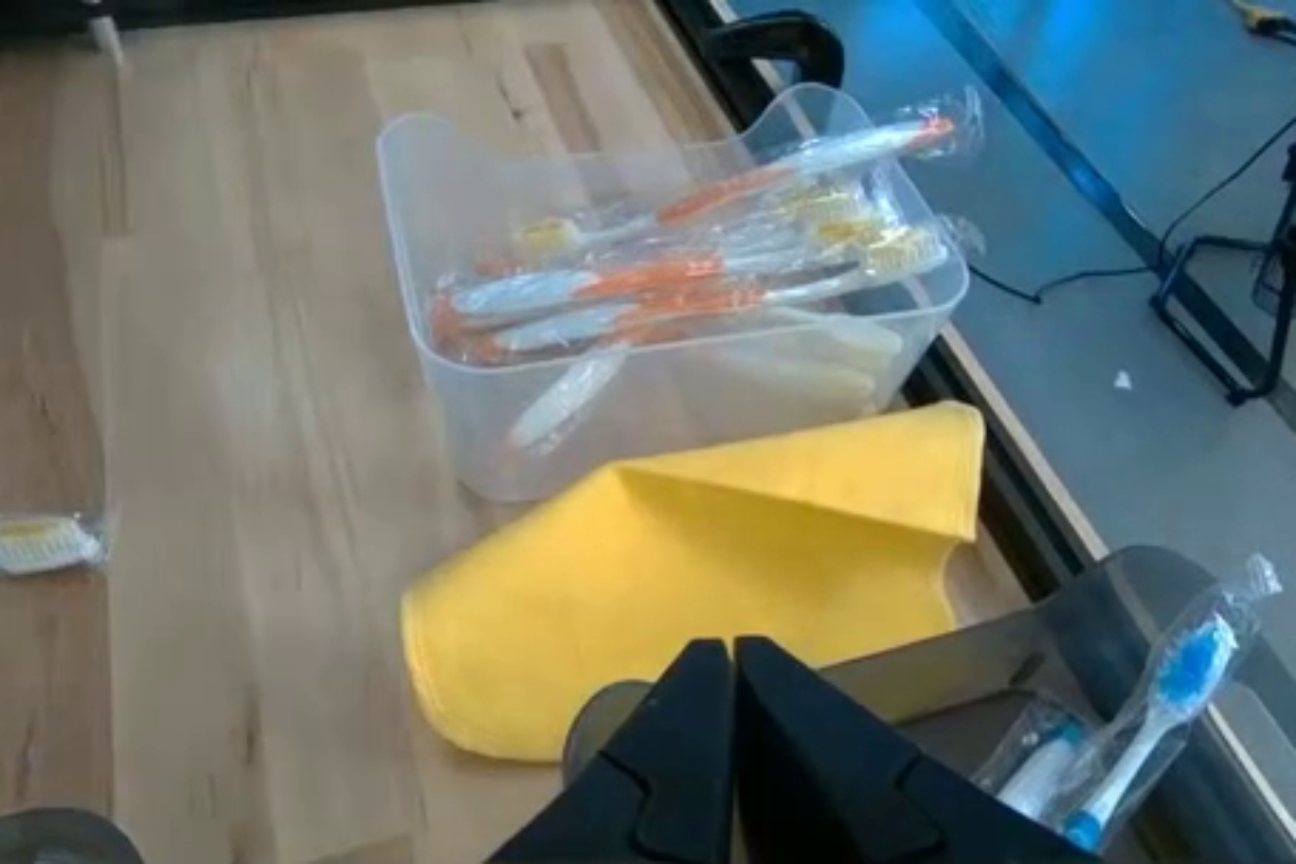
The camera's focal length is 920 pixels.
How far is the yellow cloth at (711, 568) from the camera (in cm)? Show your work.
Real span ≈ 20.2 cm
Endpoints: (411, 668), (975, 482)
Span in the image = √((975 − 411)² + (668 − 482)²) = 594 px
Distance = focal length × real span / span in the image = 920 × 20.2 / 594 = 31.3 cm
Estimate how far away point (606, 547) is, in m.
0.313
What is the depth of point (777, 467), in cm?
32.3
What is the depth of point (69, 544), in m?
0.316
